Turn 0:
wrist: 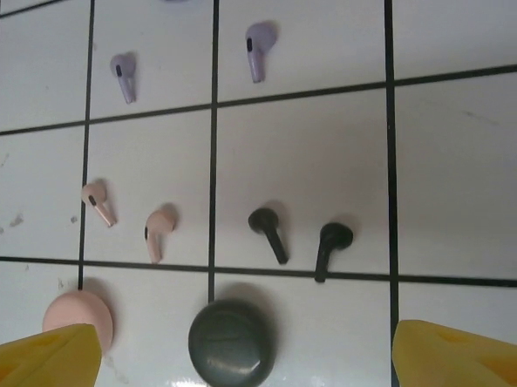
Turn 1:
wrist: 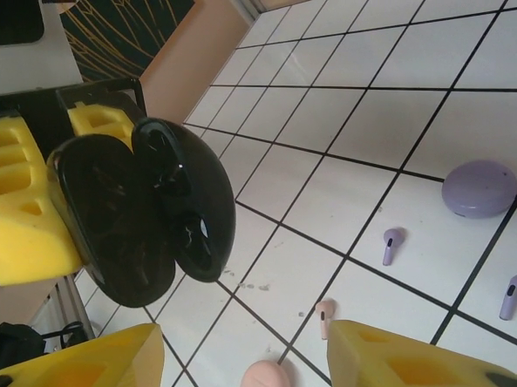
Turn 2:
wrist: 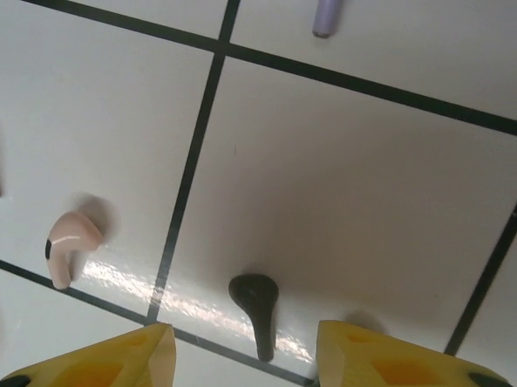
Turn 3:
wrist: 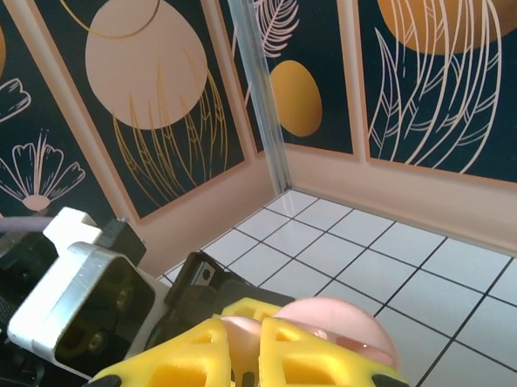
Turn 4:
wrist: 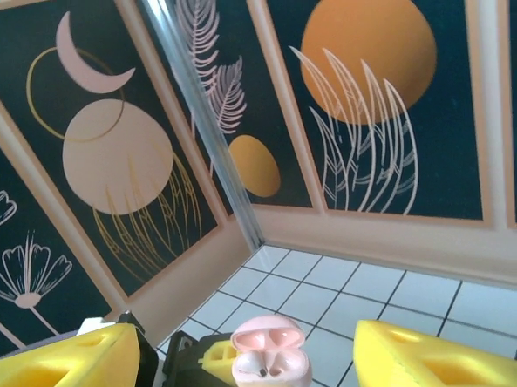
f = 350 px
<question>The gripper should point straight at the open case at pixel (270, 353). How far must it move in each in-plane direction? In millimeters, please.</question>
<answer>Right: 18 mm, then down: 102 mm</answer>
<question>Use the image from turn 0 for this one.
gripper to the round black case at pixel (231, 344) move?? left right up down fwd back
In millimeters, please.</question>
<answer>Left: 6 mm, then down: 69 mm, then forward: 61 mm</answer>
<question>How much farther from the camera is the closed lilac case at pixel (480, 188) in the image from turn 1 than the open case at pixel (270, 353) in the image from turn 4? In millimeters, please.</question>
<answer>47 mm</answer>
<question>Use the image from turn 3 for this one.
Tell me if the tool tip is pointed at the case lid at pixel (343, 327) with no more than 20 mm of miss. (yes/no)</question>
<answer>No</answer>
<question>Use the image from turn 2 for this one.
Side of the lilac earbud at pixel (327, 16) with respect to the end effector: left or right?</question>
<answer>Right</answer>
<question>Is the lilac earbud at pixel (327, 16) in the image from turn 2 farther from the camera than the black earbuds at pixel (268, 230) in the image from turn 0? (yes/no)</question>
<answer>No</answer>
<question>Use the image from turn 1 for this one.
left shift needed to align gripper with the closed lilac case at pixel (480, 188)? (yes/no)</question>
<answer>No</answer>
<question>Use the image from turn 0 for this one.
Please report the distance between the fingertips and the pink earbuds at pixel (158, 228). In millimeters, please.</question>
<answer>About 129 mm</answer>
